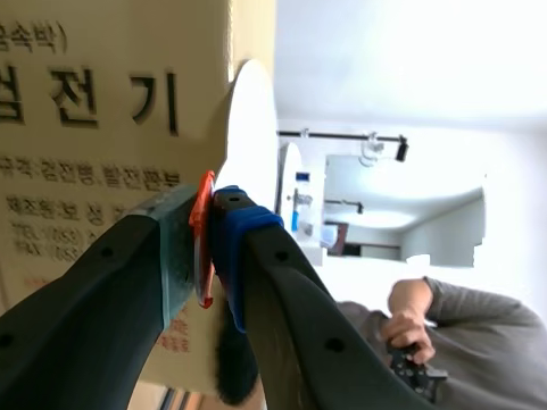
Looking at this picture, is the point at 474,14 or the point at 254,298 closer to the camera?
the point at 254,298

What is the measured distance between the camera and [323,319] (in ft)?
0.23

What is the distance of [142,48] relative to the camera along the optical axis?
0.438 ft

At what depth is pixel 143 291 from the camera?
8.4 centimetres

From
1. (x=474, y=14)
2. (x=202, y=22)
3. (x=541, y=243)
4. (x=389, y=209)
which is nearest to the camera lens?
(x=202, y=22)

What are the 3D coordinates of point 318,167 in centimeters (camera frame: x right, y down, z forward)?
(25.9, -21.7, 257.9)

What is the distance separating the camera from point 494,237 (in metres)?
2.44

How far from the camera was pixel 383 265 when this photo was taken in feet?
8.26

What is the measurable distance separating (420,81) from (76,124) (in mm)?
2144

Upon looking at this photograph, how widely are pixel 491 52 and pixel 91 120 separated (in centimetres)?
200.1

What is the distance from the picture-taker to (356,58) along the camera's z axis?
1.94 meters

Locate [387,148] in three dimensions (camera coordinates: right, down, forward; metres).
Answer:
(0.522, -0.263, 2.075)

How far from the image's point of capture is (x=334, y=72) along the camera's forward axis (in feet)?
6.78

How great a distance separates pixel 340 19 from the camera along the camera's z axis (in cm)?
169.3

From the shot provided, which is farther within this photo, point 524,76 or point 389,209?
point 389,209

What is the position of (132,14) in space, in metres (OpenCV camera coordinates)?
(-0.043, -0.058, 0.130)

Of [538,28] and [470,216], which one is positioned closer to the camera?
[538,28]

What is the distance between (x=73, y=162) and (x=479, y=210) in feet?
8.69

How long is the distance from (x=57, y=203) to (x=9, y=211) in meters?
0.02

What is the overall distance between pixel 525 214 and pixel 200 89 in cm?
268.7

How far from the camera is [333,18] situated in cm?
168.8

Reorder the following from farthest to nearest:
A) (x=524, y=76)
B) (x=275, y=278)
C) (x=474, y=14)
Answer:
(x=524, y=76) → (x=474, y=14) → (x=275, y=278)

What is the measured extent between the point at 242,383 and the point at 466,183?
263.6 centimetres
